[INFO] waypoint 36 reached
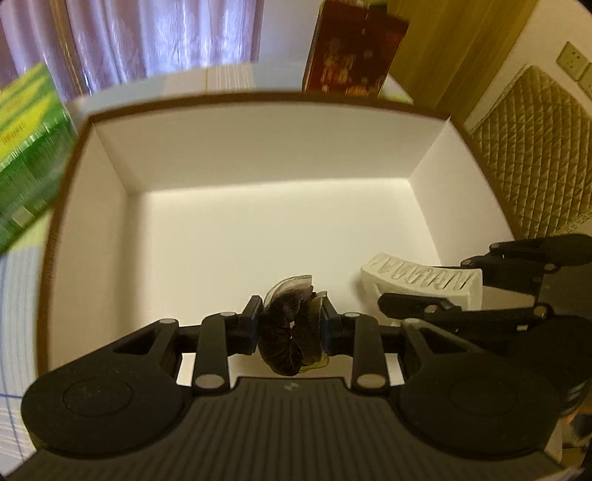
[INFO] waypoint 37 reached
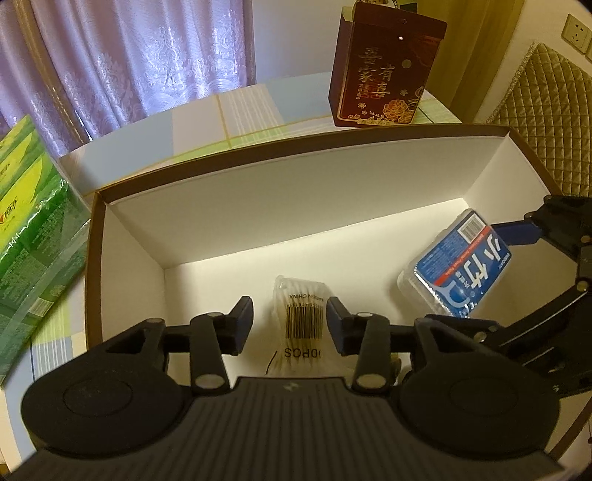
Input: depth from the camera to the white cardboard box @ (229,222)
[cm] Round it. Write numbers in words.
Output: twenty centimetres
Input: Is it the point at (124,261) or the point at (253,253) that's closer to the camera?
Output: the point at (124,261)
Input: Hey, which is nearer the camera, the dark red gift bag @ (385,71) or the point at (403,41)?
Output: the point at (403,41)
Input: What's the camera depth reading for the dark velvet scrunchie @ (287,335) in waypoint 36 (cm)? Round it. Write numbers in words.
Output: thirteen centimetres
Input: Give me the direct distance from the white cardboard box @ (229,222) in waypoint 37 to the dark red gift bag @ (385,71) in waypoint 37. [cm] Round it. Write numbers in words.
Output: twenty-three centimetres
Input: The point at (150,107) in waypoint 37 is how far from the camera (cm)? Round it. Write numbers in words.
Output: one hundred nine centimetres
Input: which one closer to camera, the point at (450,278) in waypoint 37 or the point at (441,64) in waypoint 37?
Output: the point at (450,278) in waypoint 37
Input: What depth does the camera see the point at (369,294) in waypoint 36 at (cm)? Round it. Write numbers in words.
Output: nineteen centimetres
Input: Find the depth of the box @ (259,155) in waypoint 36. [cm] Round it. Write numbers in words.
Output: twenty-five centimetres
